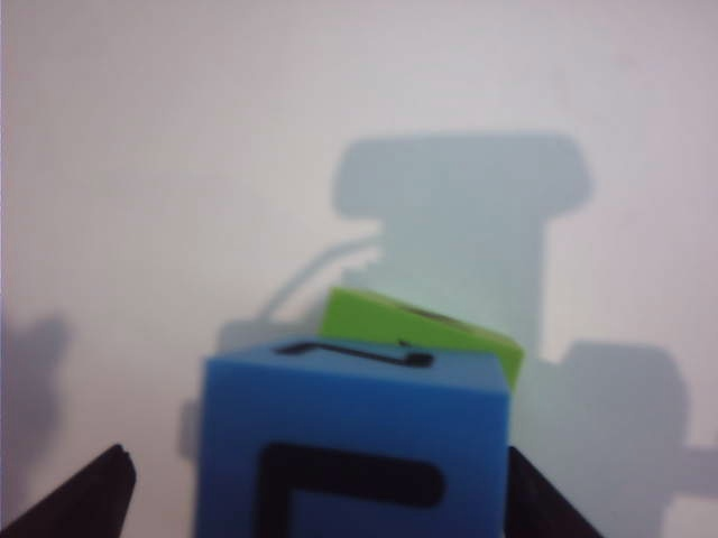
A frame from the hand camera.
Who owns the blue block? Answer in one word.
Unknown

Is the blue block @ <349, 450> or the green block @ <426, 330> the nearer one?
The blue block.

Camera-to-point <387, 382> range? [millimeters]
81 mm.

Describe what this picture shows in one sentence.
A blue block with black markings is seen close up in front of a green block on a pale surface, with shadows cast around them and dark gripper parts at the bottom edge.

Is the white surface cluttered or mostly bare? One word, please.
Bare

